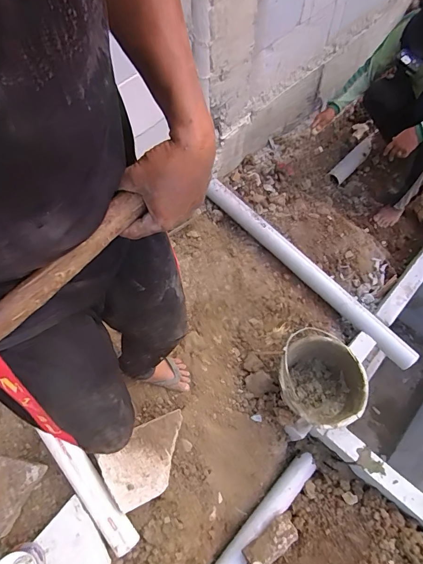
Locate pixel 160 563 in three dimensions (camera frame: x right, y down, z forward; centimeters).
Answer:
(-14.6, 81.0, 103.4)

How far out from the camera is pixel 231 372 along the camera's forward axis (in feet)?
4.300

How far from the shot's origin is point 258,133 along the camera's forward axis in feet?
5.540

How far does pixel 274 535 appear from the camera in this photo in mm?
1173

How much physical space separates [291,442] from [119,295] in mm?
1091

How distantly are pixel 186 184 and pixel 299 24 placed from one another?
139.0 cm

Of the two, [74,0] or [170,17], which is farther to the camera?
[170,17]

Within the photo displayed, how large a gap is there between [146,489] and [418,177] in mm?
1581

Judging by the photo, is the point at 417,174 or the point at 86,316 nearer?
the point at 86,316

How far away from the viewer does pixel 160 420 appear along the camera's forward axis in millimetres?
1086

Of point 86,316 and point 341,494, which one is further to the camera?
point 341,494

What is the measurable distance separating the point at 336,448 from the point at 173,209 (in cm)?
120.8

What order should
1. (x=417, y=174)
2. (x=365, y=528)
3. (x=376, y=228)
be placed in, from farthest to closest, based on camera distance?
(x=376, y=228), (x=417, y=174), (x=365, y=528)

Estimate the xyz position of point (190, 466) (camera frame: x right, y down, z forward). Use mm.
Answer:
(-65, 583, 1148)

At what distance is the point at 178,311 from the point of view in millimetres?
748

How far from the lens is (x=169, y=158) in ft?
1.231

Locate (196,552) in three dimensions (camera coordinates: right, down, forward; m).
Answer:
(-0.047, 0.851, 1.132)

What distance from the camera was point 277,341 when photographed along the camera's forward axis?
4.675 ft

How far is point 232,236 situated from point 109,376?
1165mm

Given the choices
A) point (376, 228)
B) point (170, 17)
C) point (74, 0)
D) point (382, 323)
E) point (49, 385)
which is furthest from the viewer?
point (376, 228)

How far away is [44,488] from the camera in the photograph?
1036mm

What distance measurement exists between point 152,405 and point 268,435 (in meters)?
0.437

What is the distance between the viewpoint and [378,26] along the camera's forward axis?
5.929 feet
